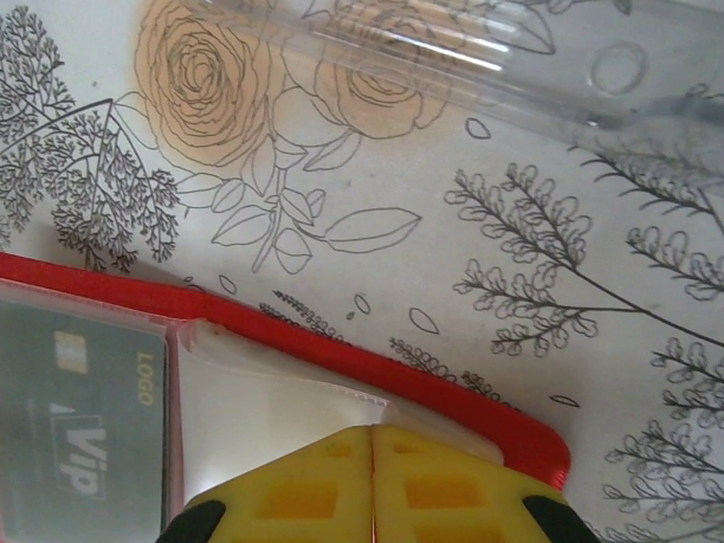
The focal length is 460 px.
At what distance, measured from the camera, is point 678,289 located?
7.1 centimetres

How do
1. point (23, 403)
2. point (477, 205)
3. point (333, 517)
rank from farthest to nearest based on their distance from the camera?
1. point (23, 403)
2. point (477, 205)
3. point (333, 517)

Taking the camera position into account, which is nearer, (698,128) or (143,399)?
(698,128)

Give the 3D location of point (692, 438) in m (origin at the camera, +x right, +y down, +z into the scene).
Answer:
(0.055, 0.028, 0.076)

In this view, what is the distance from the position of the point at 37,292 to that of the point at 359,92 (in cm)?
9.3

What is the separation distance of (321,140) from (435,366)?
0.050 metres

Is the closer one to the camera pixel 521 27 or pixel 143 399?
pixel 521 27

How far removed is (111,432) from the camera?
0.122 metres

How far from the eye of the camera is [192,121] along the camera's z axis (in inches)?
4.01

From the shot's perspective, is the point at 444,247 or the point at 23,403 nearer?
the point at 444,247

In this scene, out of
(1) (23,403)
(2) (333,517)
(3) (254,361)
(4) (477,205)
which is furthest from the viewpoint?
(1) (23,403)

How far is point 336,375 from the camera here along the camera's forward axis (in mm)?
99

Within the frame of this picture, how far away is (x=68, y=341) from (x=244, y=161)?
0.066 m

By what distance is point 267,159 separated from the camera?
9.6 cm

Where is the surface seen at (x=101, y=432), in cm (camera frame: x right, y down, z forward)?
(-7.0, 4.3, 12.3)

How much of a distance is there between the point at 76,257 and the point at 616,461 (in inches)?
5.54

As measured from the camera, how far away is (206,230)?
0.108 metres

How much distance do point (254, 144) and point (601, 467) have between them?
9.2 cm

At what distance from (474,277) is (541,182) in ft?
0.066

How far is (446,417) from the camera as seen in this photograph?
0.300 ft

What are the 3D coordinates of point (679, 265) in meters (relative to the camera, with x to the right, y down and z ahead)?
(0.049, -0.001, 0.070)

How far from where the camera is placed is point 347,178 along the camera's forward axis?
90 millimetres

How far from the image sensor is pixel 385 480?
0.068 m
